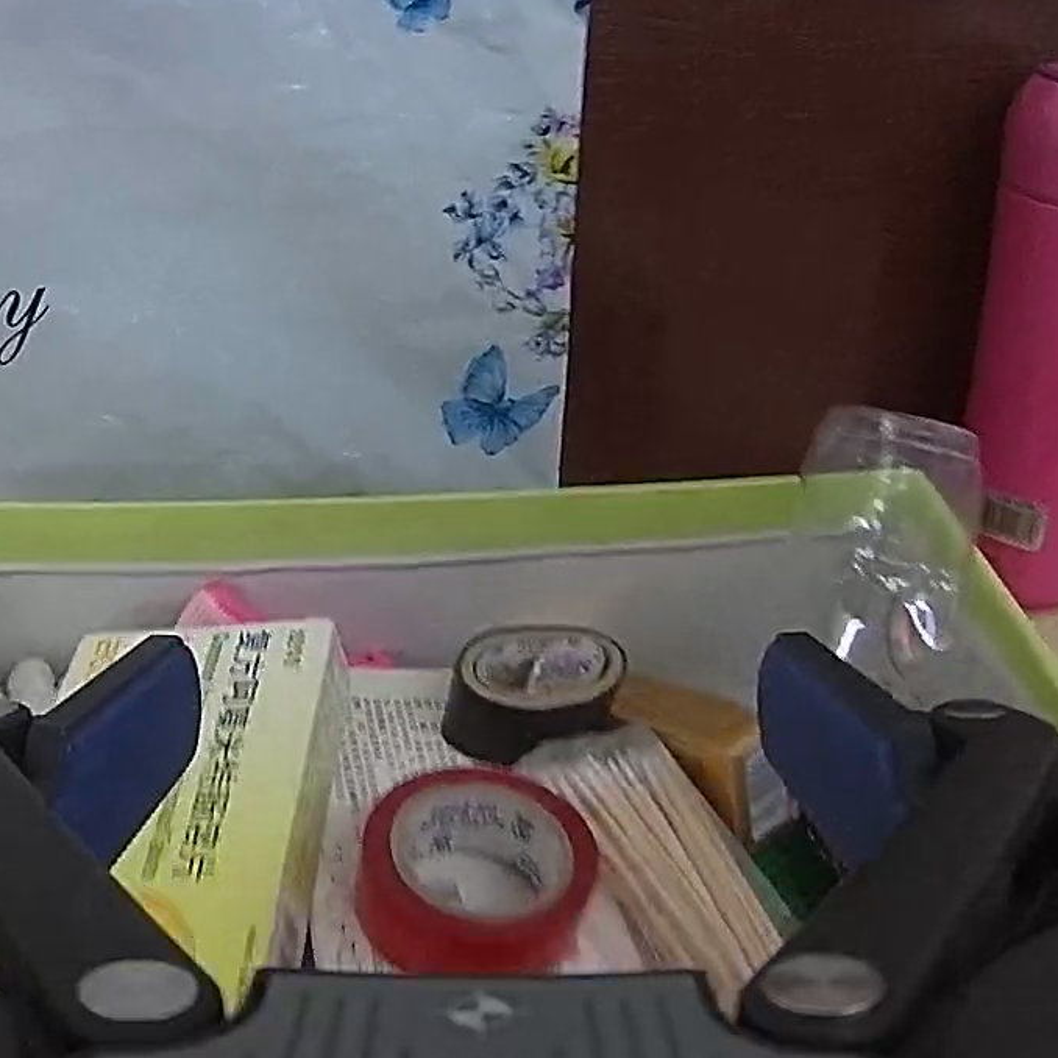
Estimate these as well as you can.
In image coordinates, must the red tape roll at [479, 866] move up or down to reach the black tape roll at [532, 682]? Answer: Up
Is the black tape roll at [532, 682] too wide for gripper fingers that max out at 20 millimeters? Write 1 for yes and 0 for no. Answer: 1
